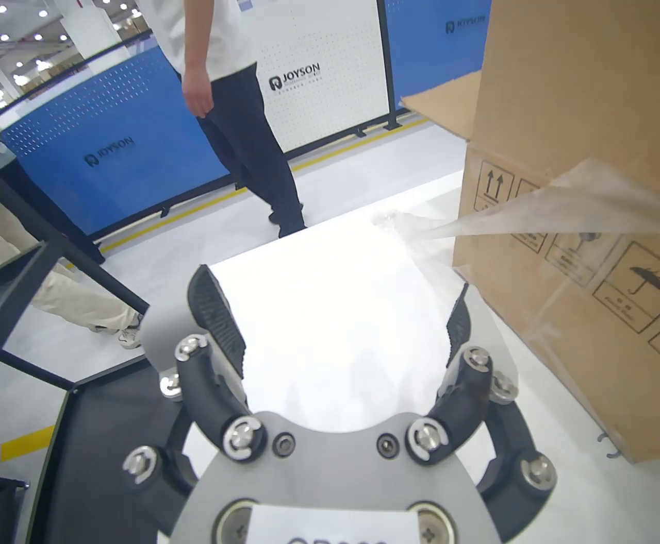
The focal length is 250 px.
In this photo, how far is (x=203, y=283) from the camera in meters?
0.098

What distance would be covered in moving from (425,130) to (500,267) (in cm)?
226.1

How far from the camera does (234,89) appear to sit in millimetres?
793

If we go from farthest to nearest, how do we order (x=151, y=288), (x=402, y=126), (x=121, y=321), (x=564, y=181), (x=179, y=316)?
1. (x=402, y=126)
2. (x=151, y=288)
3. (x=121, y=321)
4. (x=564, y=181)
5. (x=179, y=316)

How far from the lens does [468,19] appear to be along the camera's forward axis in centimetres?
183.0

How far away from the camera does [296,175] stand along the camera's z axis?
206.4 centimetres

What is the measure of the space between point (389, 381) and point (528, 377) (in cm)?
12.7

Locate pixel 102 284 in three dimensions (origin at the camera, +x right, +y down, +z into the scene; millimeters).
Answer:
(-438, 21, 439)

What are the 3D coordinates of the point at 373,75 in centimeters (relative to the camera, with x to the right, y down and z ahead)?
(30.2, -162.7, 196.5)

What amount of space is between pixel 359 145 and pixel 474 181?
2.199 m

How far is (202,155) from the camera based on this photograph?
1954 mm

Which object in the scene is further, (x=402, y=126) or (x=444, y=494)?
(x=402, y=126)

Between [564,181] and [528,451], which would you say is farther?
[564,181]

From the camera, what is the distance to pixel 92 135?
62.59 inches

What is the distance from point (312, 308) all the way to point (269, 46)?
219.1 cm

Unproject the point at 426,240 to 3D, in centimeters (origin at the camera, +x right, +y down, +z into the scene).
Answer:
(13.3, -4.7, 36.0)

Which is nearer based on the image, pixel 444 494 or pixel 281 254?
pixel 444 494

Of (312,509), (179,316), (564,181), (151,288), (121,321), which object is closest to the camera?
(312,509)

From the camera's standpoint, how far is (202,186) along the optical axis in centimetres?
210.5

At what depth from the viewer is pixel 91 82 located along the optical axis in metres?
1.427

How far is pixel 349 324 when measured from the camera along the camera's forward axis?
0.301 metres

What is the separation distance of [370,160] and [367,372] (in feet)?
6.413

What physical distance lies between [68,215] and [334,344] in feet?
8.767
